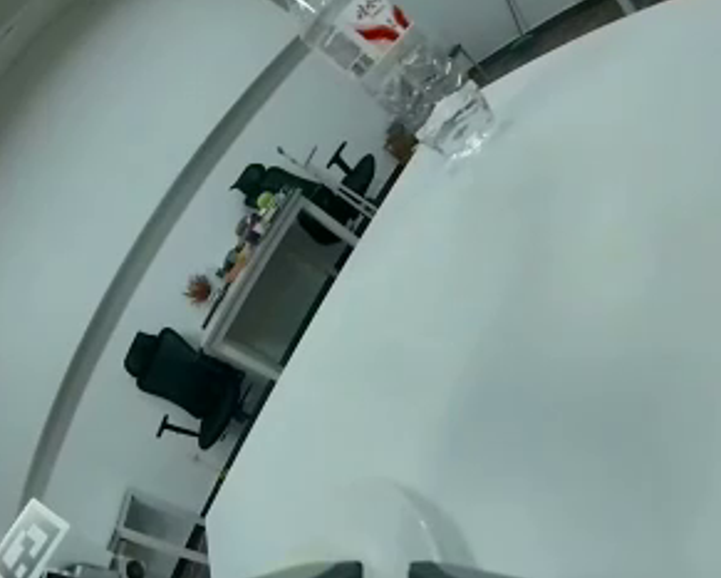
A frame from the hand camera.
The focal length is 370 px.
Input: In this picture, how far from the camera is point column 392, row 65?
Output: I'd say 0.28 m.
Input: If you measured straight from point column 63, row 207 to point column 392, row 65 with a ruler, what would you get?
Output: Just about 2.92 m.
Input: Distance of point column 189, row 197 relative to point column 261, row 164?
Output: It comes to 0.58 m.
Input: Compare the depth of point column 320, row 45 and point column 261, row 164; which is closer to the camera?
Output: That's point column 320, row 45.
Input: Which is further off, point column 63, row 207 or point column 268, row 110?
Output: Probably point column 268, row 110.
Input: Distance between point column 268, row 110 and point column 320, row 45 please
Output: About 3.00 m.
Input: Find the distance between point column 105, row 120 and the camera.
Output: Its depth is about 2.42 m.
Input: depth of point column 189, row 197
Output: 2.67 m from the camera.
